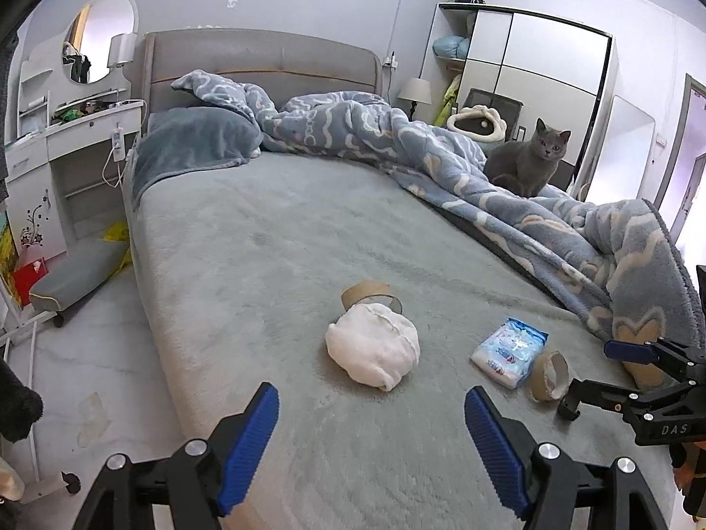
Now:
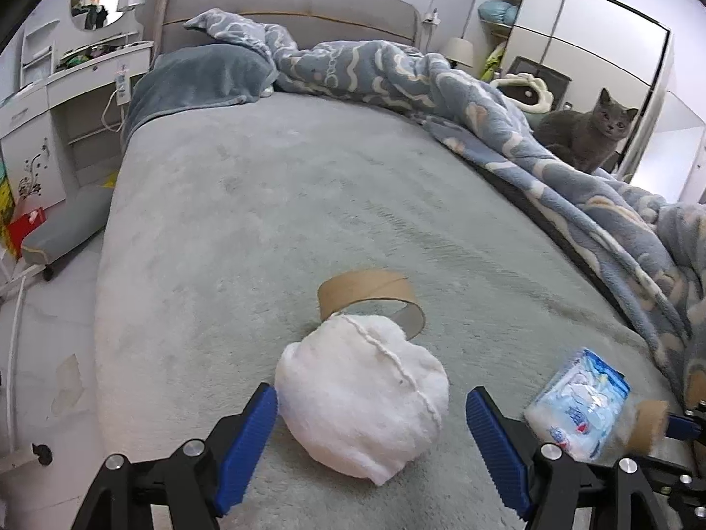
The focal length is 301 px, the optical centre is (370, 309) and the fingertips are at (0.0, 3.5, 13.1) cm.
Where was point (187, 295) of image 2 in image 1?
[255, 309]
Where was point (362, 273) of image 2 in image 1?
[364, 283]
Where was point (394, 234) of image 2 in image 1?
[378, 265]
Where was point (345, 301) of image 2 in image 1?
[358, 298]
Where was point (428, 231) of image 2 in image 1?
[400, 260]
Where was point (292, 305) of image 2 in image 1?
[325, 308]
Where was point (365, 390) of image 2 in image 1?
[376, 335]
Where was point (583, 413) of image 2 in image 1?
[508, 351]
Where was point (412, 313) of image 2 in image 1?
[394, 303]
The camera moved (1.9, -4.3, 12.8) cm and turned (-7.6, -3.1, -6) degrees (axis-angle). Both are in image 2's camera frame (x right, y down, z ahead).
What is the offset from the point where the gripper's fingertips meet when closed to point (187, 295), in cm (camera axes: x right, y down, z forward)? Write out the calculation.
In image 1: (255, 309)
Lens distortion: too large to triangulate
Depth by eye ≈ 17.1 cm
Right of the camera ≈ -12.0 cm
Down from the camera ≈ -0.9 cm
Offset = (right, down, depth) − fingertips = (-12.0, -0.9, 17.1) − (0.0, 3.5, 13.1) = (-12.0, -4.4, 4.0) cm
Between the fingers? no
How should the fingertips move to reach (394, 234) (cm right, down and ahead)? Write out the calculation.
In image 1: (378, 265)
Lens distortion: too large to triangulate
Depth by eye ≈ 25.7 cm
Right of the camera ≈ 2.1 cm
Down from the camera ≈ -6.6 cm
Offset = (right, down, depth) − fingertips = (2.1, -6.6, 25.7) − (0.0, 3.5, 13.1) = (2.1, -10.1, 12.6) cm
Between the fingers? no
